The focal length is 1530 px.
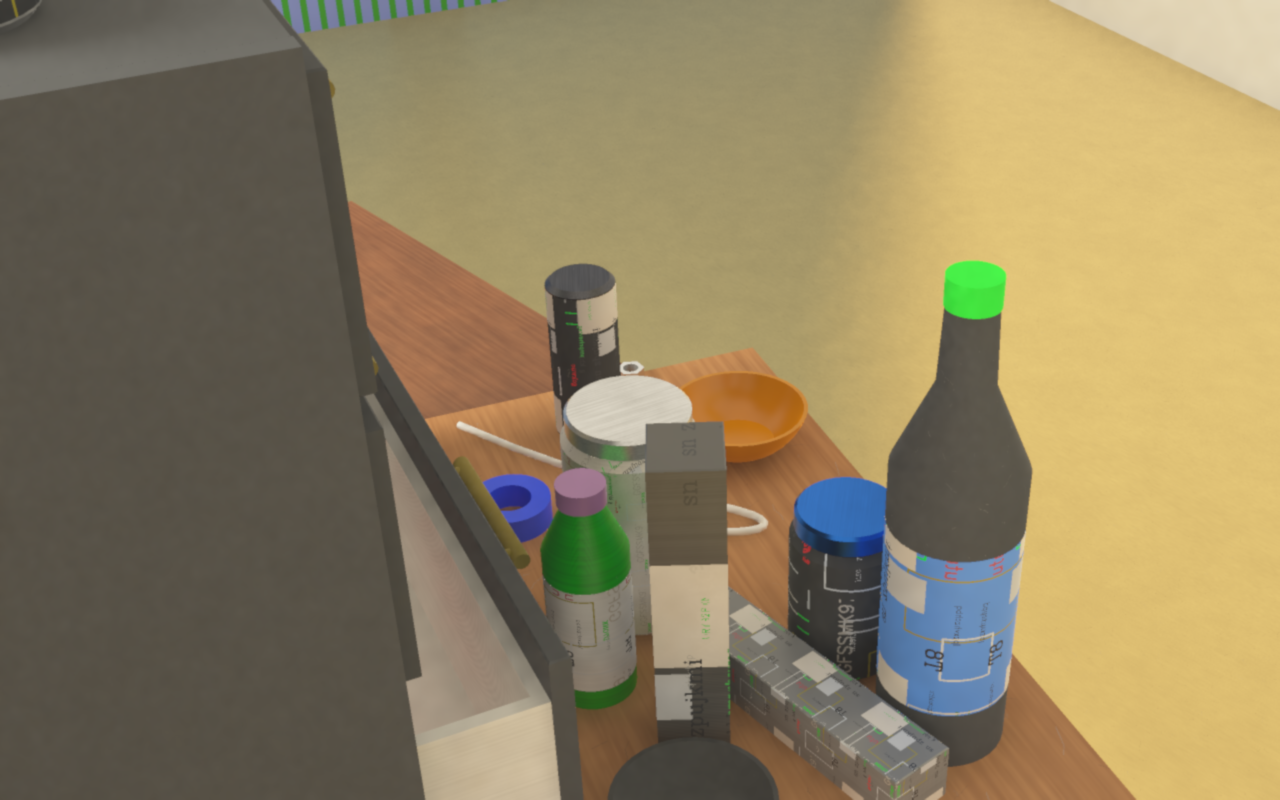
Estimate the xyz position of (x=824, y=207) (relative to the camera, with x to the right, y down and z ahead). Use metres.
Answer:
(0.391, -0.408, 3.235)

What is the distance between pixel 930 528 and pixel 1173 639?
1.39m

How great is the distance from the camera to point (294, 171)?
21.68 inches

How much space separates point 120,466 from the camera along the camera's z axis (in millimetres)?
578

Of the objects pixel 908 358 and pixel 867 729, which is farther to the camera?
pixel 908 358

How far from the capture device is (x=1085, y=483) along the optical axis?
235.7 cm

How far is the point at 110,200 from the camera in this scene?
0.53 meters

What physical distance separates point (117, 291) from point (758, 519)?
0.62 metres

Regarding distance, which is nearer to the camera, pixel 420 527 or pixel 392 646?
pixel 392 646

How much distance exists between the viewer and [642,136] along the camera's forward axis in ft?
11.84

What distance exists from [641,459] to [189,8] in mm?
425

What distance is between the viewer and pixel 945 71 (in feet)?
12.75

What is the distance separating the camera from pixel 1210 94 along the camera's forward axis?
368.1cm

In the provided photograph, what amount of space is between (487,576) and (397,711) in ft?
0.47

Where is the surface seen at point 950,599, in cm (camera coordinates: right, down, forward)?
(16.7, 10.7, 81.9)

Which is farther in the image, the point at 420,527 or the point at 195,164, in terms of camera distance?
the point at 420,527

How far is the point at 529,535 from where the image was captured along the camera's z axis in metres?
1.08

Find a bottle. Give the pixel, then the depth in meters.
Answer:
(590, 590), 0.888 meters
